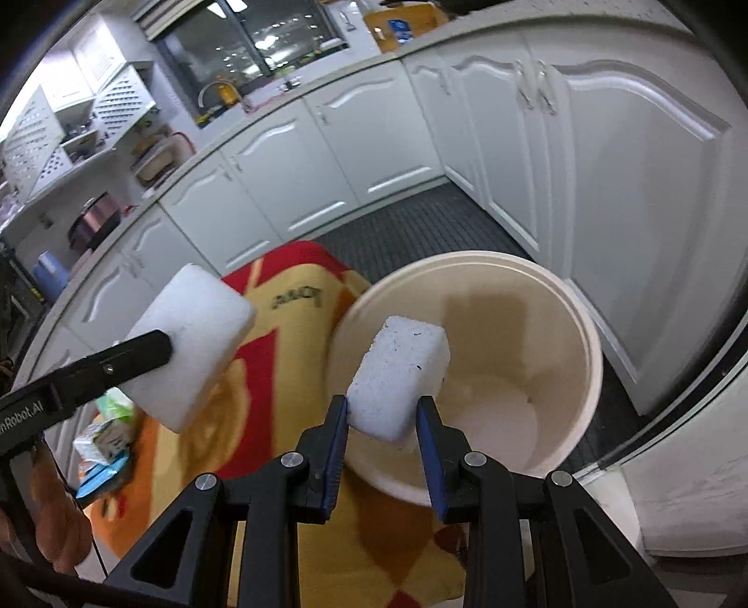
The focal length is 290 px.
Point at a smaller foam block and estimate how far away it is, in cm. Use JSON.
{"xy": [398, 379], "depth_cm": 12.7}
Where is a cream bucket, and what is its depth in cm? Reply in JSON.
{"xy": [575, 328], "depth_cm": 22.2}
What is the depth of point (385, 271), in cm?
108.8
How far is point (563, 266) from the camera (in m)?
0.594
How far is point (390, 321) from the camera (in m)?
0.147
